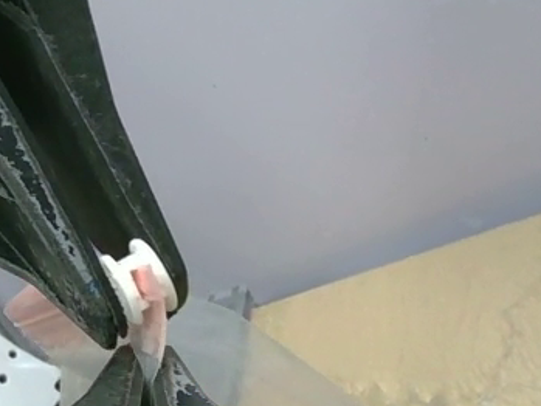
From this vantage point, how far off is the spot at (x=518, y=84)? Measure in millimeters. Somewhere near 598mm.
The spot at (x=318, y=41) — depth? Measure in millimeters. That's 592mm.
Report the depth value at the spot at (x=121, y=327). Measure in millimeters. Estimated at 132mm.
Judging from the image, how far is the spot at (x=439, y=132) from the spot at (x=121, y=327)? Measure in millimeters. Estimated: 530mm.
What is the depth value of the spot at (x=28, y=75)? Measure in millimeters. 138mm, roughly.
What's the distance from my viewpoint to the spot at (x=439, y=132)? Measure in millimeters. It's about 625mm away.
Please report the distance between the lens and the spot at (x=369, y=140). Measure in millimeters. It's about 634mm away.
